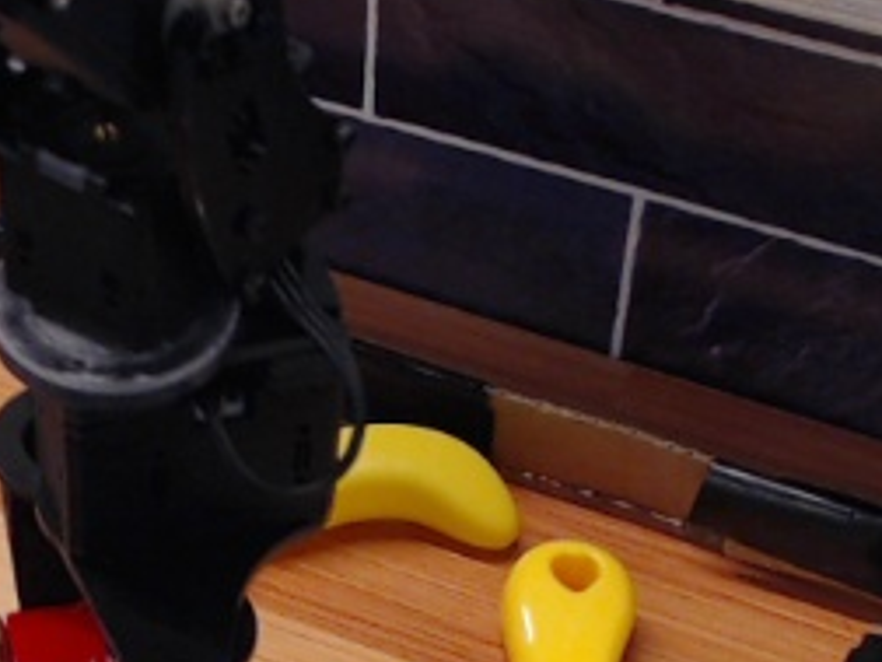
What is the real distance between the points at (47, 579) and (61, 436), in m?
0.087
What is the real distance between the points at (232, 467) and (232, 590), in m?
0.022
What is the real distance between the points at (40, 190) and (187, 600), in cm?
8.0
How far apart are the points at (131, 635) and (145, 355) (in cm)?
5.4
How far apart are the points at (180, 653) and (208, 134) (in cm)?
10.0
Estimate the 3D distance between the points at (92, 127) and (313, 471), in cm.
7.5
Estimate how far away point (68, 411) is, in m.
0.324
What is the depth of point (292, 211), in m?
0.314
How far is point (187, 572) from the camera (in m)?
0.359
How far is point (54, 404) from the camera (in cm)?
32.4
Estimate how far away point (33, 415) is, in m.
0.398
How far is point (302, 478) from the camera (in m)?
0.355
